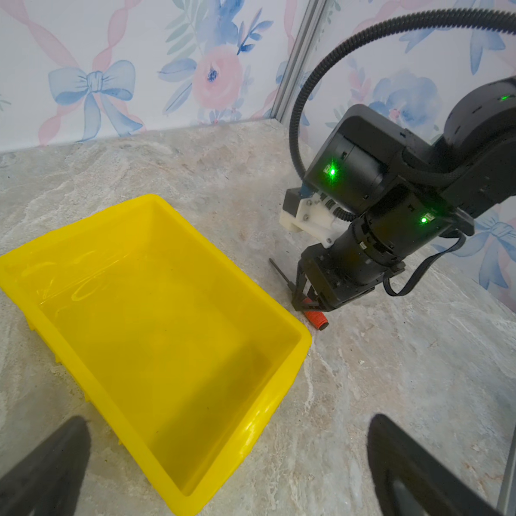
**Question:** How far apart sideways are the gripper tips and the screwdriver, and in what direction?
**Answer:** Right 12.1 cm

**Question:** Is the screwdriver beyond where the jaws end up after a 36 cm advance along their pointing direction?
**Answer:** No

